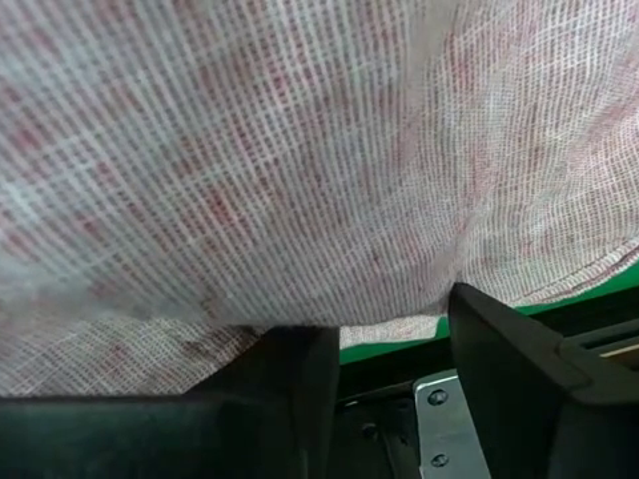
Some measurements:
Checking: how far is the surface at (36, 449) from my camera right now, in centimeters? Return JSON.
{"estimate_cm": 3.7}
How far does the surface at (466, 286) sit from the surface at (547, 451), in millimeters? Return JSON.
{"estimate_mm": 46}
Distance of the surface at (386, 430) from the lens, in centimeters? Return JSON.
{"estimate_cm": 17.9}
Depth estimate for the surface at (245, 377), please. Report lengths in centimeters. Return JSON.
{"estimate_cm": 6.4}
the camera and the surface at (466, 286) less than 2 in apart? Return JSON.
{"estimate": false}
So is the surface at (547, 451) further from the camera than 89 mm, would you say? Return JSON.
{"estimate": false}
